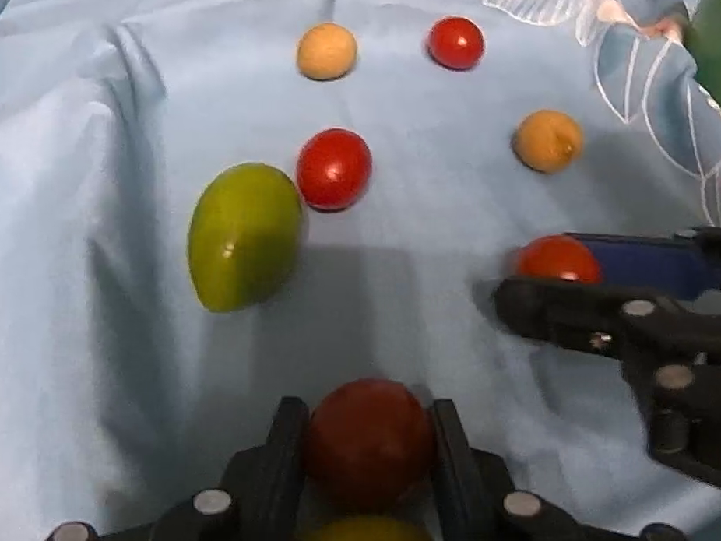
With a dark bar growing down from the image's top, would the glossy green fruit at (243, 235) stay uncovered longer than the dark red tomato at (367, 441)? Answer in JSON.
Answer: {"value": "no"}
Which has fewer pixel columns between it and the image's left edge: the glossy green fruit at (243, 235) or the dark red tomato at (367, 441)? Answer in JSON.
Answer: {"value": "the glossy green fruit"}
If you cut the photo vertically between the dark red tomato at (367, 441) and the glossy green fruit at (243, 235), would the glossy green fruit at (243, 235) be on the right-hand piece? Answer in JSON.
Answer: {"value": "no"}
